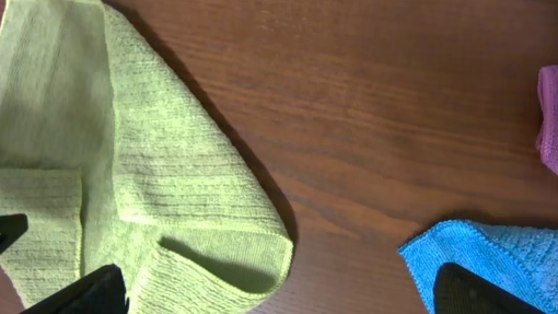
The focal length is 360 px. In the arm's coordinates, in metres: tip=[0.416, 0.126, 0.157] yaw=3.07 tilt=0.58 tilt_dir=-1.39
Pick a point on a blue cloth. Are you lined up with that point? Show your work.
Blue cloth: pixel (532, 260)
Spot straight below the gripper: (313, 240)
Offset right in the image ≈ 0.131 m
Offset up in the image ≈ -0.007 m
Image right, in the arm's axes = (cos(yaw), sin(yaw)) = (cos(3.07), sin(3.07)) = (-0.997, 0.072)
Image up, in the arm's axes = (-sin(yaw), cos(yaw)) = (-0.072, -0.997)
Move = offset right · image right + offset up · image up = 0.131 · (-0.997, 0.072) + (-0.007) · (-0.072, -0.997) = (-0.130, 0.016) m
New position = tip + move = (0.416, 0.126) + (-0.130, 0.016) = (0.286, 0.142) m
Distance to move = √((-0.130)² + 0.016²) = 0.131 m
Lined up (within 0.02 m)? 0.131 ≥ 0.02, so no
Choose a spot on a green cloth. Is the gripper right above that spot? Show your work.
Green cloth: pixel (99, 153)
Spot straight below the gripper: (313, 240)
Offset right in the image ≈ -0.175 m
Offset up in the image ≈ 0.067 m
Image right, in the arm's axes = (cos(yaw), sin(yaw)) = (cos(3.07), sin(3.07)) = (-0.997, 0.072)
Image up, in the arm's axes = (-sin(yaw), cos(yaw)) = (-0.072, -0.997)
Move = offset right · image right + offset up · image up = -0.175 · (-0.997, 0.072) + 0.067 · (-0.072, -0.997) = (0.170, -0.079) m
New position = tip + move = (0.416, 0.126) + (0.170, -0.079) = (0.586, 0.047) m
Distance to move = √(0.170² + (-0.079)²) = 0.187 m
Lined up (within 0.02 m)? 0.187 ≥ 0.02, so no
